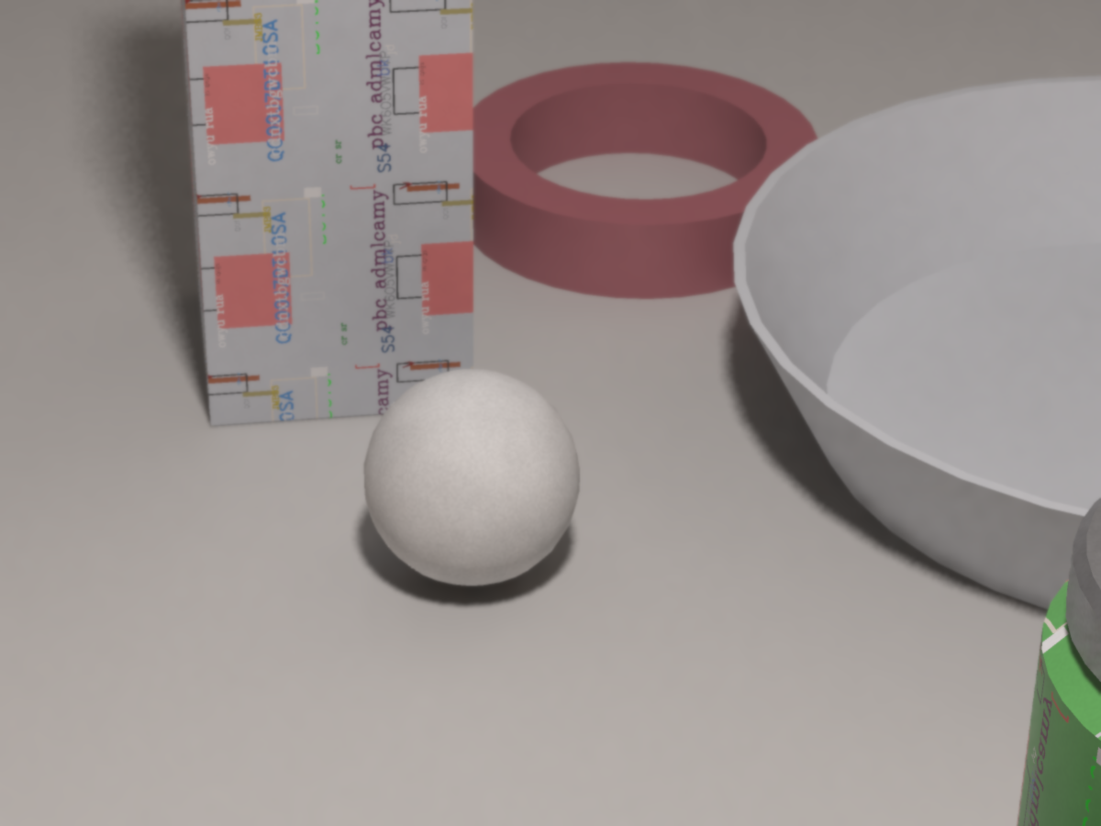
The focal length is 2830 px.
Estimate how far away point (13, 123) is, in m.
0.89
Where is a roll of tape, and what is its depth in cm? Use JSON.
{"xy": [615, 122], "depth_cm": 87.5}
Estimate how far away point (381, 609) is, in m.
0.68
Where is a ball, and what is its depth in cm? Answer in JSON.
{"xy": [472, 477], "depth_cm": 65.2}
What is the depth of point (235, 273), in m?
0.72
